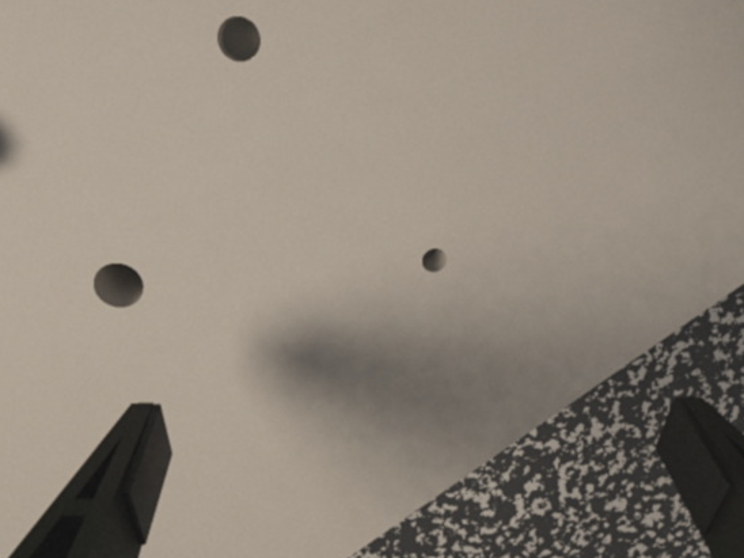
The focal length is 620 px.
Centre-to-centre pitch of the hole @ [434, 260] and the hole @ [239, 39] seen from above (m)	0.06
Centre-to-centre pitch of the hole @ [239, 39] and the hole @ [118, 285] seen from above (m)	0.06
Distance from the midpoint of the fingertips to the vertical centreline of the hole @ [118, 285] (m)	0.06
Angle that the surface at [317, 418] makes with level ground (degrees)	0
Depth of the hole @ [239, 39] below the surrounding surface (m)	0.01
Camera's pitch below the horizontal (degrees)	68
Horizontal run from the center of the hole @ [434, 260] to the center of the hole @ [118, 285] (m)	0.07
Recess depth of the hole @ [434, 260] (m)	0.01
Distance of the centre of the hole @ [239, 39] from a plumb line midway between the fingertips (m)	0.07
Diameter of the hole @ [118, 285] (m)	0.01
